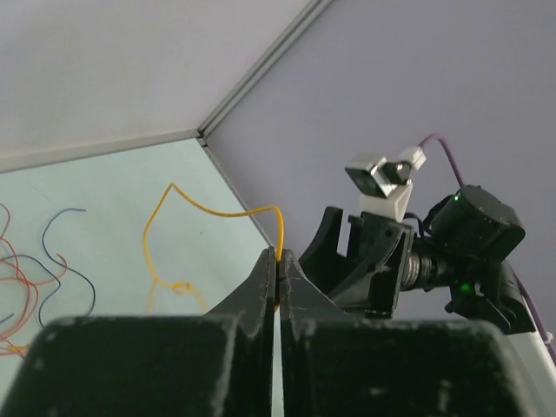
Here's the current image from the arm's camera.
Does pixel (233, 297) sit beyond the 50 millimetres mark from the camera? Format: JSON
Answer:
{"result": true}
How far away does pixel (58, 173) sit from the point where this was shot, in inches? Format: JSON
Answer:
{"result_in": 24.1}
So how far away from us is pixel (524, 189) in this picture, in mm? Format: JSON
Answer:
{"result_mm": 671}
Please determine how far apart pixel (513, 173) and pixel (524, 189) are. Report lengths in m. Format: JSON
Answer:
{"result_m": 0.039}
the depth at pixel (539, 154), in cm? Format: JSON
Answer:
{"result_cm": 64.4}
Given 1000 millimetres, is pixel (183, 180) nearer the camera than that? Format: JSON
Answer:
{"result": true}
